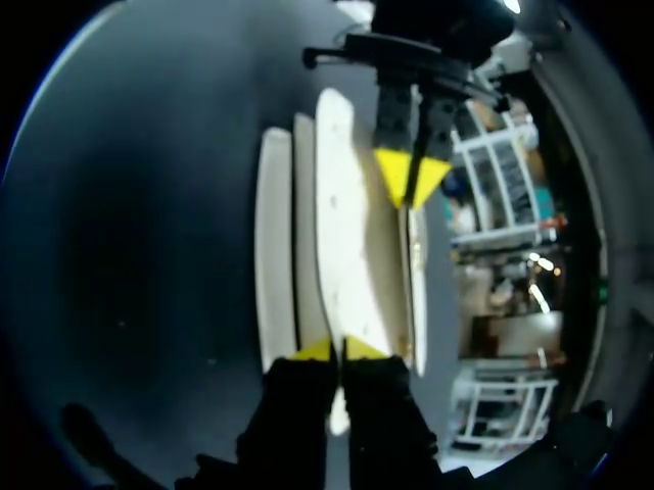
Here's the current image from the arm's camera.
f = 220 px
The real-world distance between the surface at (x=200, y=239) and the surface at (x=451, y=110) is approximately 177 millimetres.
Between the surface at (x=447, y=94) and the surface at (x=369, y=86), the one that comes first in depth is the surface at (x=447, y=94).
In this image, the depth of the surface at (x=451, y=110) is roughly 110 millimetres.
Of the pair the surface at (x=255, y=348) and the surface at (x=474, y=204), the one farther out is the surface at (x=474, y=204).
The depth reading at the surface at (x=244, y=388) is 104 millimetres.
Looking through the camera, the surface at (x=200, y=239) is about 101 millimetres away.
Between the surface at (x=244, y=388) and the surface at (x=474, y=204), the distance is 2892 millimetres.
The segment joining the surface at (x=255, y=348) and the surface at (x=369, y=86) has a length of 408 millimetres.
